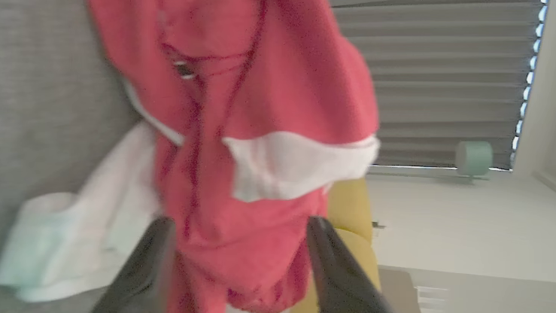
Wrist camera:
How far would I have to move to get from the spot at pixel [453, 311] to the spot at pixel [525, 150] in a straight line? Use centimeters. distance from the spot at pixel [453, 311] to the spot at pixel [525, 150] is roughly 217.4 centimeters
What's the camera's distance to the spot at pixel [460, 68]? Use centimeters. The spot at pixel [460, 68] appears at a camera distance of 346.1 centimeters.
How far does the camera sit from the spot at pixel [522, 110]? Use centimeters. In this image, the depth of the spot at pixel [522, 110] is roughly 349.0 centimeters.
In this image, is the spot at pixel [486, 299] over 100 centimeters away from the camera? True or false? true
